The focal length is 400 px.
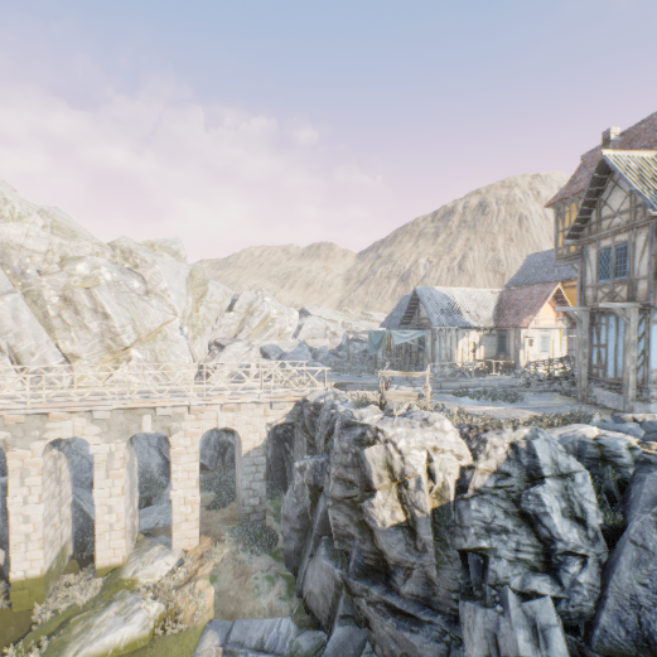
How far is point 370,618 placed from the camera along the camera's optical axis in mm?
10979

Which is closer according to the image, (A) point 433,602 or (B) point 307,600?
(A) point 433,602

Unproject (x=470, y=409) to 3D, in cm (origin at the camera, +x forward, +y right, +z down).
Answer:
(1572, 556, 321)

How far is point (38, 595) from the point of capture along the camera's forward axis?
15.6m

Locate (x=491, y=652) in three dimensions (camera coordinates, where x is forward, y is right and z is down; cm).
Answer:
(836, 348, 697)

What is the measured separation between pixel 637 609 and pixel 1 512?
2491cm

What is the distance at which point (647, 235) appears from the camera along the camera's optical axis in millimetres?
14623

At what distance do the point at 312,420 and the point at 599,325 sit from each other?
1278cm

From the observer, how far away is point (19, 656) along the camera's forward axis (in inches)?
506

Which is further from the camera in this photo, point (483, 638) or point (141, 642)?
point (141, 642)

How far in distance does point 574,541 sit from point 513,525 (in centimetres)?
123

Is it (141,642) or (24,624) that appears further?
(24,624)

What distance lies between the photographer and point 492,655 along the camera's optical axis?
8.34 m

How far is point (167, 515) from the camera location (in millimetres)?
21088

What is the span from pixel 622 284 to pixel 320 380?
15813mm

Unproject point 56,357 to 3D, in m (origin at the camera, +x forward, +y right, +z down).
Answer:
(27.49, -18.78, 2.09)

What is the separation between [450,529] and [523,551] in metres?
1.66

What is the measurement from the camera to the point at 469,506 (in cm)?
974

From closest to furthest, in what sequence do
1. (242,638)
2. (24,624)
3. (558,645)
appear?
1. (558,645)
2. (242,638)
3. (24,624)

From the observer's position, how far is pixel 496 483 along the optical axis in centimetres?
996

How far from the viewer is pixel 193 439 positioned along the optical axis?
17491 mm

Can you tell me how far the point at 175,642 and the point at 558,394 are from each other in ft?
62.5

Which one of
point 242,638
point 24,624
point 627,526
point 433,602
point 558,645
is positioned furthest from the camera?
point 24,624
